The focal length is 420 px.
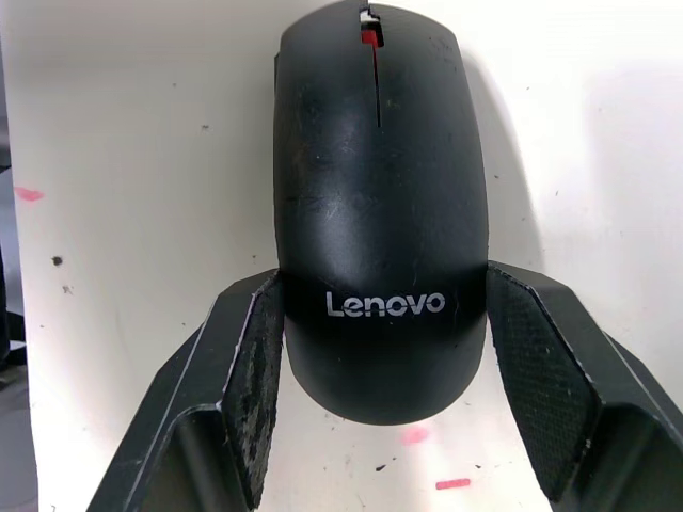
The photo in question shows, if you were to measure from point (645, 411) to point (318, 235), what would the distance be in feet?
0.206

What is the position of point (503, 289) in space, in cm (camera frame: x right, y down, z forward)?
(3.3, 0.8, 8.7)

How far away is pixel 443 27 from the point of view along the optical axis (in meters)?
0.113

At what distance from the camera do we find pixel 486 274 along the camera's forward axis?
0.098m

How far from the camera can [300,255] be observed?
0.308ft

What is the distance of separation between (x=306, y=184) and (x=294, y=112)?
0.064 feet

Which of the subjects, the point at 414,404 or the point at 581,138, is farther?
the point at 581,138

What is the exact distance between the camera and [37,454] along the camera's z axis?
0.446ft

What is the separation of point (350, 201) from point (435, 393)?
4.7 cm

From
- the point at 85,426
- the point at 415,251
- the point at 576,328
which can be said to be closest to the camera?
the point at 576,328

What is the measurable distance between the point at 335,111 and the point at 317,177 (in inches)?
0.63

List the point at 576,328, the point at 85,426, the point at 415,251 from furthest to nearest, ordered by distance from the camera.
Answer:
the point at 85,426 > the point at 415,251 > the point at 576,328

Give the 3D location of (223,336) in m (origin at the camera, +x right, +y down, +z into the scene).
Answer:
(-0.018, 0.013, 0.065)

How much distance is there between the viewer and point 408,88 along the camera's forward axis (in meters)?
0.099

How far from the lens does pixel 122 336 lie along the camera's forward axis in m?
0.140

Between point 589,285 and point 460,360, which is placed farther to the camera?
point 589,285

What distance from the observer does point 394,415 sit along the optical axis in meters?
0.096

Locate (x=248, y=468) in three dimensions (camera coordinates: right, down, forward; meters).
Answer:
(-0.014, 0.033, 0.063)

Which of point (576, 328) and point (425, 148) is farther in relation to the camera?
point (425, 148)

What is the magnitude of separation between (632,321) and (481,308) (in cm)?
8.1

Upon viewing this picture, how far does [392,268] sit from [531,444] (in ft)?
0.134

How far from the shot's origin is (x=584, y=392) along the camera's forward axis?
0.192 feet

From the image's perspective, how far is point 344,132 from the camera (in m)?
0.095
